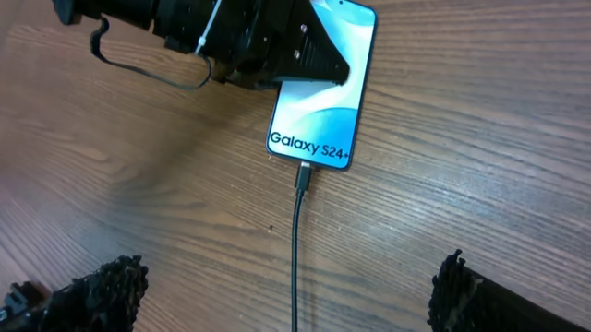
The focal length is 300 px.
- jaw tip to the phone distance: 19.6cm
